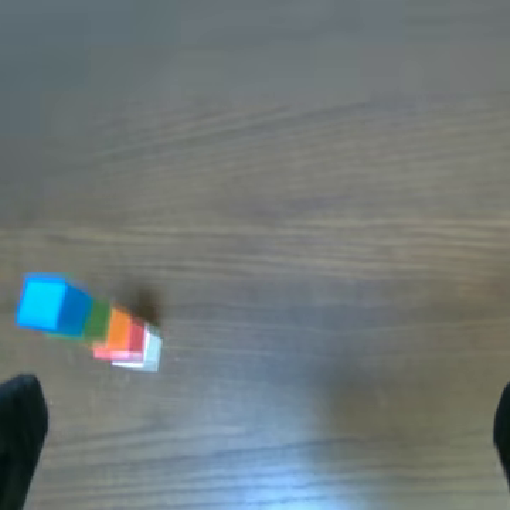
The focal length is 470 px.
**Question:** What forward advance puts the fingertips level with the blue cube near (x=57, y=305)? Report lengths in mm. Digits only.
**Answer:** 138

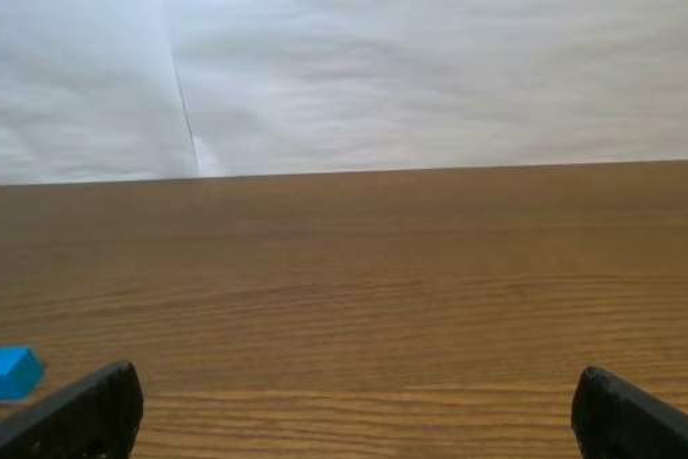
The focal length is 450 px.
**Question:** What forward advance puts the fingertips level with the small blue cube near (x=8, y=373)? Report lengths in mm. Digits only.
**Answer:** 152

